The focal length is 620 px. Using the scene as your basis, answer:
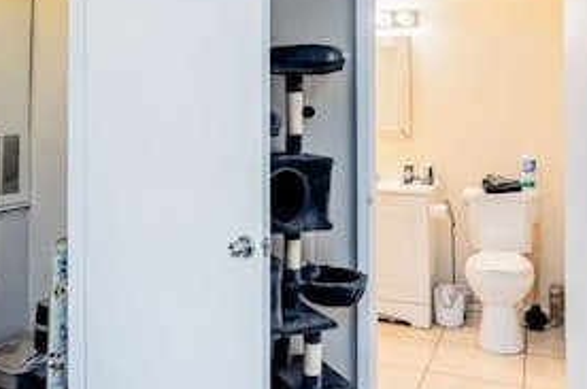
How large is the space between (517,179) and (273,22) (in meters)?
2.20

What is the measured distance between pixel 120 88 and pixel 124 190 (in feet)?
1.17

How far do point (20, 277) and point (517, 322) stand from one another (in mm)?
2797

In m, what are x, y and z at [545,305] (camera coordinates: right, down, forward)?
(1.56, 0.68, 4.11)

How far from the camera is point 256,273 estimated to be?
182cm

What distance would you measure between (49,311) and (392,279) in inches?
84.2

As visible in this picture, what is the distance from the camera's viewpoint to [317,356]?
2.42 m

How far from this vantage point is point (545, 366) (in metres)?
3.46

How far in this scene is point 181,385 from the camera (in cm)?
203

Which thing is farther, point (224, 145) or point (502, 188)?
point (502, 188)

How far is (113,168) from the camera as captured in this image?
216cm

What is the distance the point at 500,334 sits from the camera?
143 inches

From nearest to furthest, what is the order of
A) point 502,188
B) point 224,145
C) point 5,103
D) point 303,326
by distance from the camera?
point 224,145, point 303,326, point 5,103, point 502,188

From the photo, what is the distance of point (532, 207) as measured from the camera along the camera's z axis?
379 centimetres

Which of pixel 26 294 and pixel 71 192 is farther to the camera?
pixel 26 294

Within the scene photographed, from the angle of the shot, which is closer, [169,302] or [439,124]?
[169,302]

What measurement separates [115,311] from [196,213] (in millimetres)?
555

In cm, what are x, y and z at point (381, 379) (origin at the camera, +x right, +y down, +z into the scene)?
(43, 93, 328)

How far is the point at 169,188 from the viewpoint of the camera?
2004mm

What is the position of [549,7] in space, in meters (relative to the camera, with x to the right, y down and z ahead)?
(1.59, -1.18, 3.95)

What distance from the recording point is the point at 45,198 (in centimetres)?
338

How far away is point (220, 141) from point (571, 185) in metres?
1.44

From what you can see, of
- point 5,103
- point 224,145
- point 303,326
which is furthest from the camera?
point 5,103
